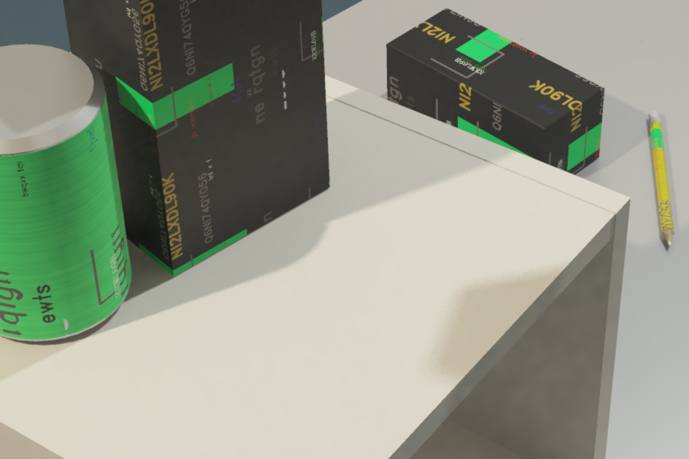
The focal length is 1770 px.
### Which one is less deep in the scene, the box at x=496, y=90 or the spot at pixel x=572, y=392? Tell me briefly.
The spot at pixel x=572, y=392 is the nearer one.

### Estimate how far from the lens the spot at pixel x=420, y=184 is. Use inches. Tell me briefly.
33.1 inches.

### Of the spot at pixel x=78, y=115 and the pencil at x=661, y=176, which has the smaller depth? Tell me briefly.
I'd say the spot at pixel x=78, y=115.

